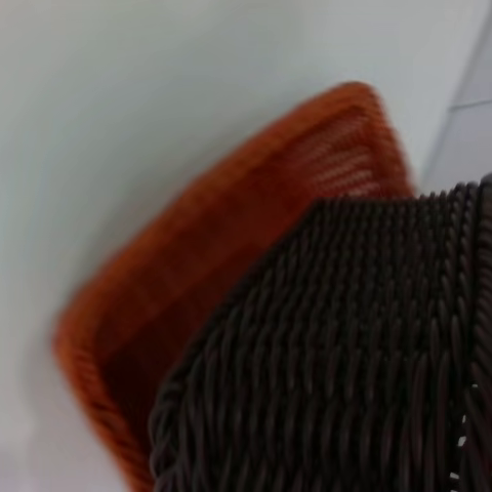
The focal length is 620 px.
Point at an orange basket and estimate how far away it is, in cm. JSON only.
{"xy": [193, 277], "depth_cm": 43.5}
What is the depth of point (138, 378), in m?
0.408
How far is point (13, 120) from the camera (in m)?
0.362
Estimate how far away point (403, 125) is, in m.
0.604
